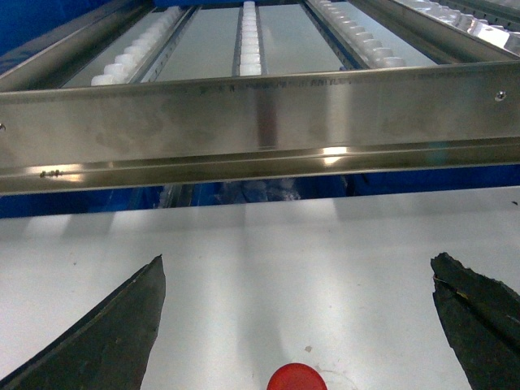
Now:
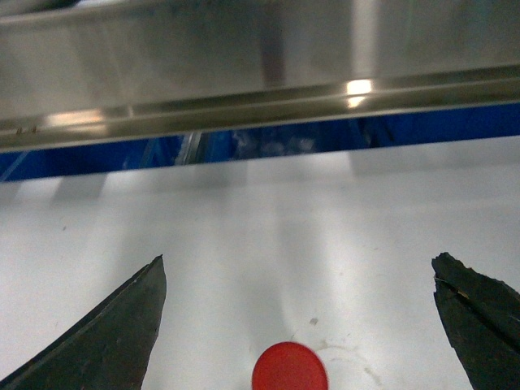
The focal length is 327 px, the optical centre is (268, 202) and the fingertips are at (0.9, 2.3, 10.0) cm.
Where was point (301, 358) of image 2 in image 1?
[307, 376]
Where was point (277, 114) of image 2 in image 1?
[268, 170]
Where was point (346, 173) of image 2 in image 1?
[331, 217]
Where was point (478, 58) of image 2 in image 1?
[437, 134]
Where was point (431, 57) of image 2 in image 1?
[401, 131]
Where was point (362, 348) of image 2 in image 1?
[350, 371]
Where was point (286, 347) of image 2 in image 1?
[293, 367]
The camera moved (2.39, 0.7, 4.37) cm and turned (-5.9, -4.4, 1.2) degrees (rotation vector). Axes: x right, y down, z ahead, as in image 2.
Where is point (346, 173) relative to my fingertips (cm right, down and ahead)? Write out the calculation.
In image 1: (331, 217)
Lens distortion: small
Without the rotation = (331, 217) rotated by (5.9, 4.4, -1.2) degrees = (358, 182)
Disparity in x = 358 - 346 = 12 px
Pixels from centre = 358 - 268 = 90 px
Depth = (focal length * move right - pixels from centre * move ahead) / disparity = (327 * 2.39 - 90 * 4.37) / 12 = (781.53 - 393.3) / 12 = 388.23 / 12 = 32.4 cm
Right of the camera = (x - centre x) * depth / focal length = (346 - 268) * 32.4 / 327 = 7.7 cm
Down from the camera = (y - centre y) * depth / focal length = (173 - 202) * 32.4 / 327 = -2.9 cm
From the fingertips = (right, down, depth) - fingertips = (7.7, -2.9, 32.4) - (0.9, 2.3, 10.0) = (6.8, -5.2, 22.4) cm
Between the fingers? no
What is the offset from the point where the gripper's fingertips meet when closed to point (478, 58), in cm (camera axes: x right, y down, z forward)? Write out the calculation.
In image 1: (437, 134)
Lens distortion: small
Without the rotation = (437, 134) rotated by (5.9, 4.4, -1.2) degrees = (474, 90)
Disparity in y = 90 - 58 = 32 px
Pixels from centre = 90 - 202 = -112 px
Depth = (focal length * move down - pixels from centre * move ahead) / disparity = (327 * 0.7 - (-112) * 4.37) / 32 = (228.9 - (-489.44)) / 32 = 718.34 / 32 = 22.4 cm
Right of the camera ≈ 14.5 cm
Down from the camera ≈ -10.0 cm
From the fingertips = (right, down, depth) - fingertips = (14.5, -10.0, 22.4) - (0.9, 2.3, 10.0) = (13.6, -12.3, 12.4) cm
Between the fingers? no
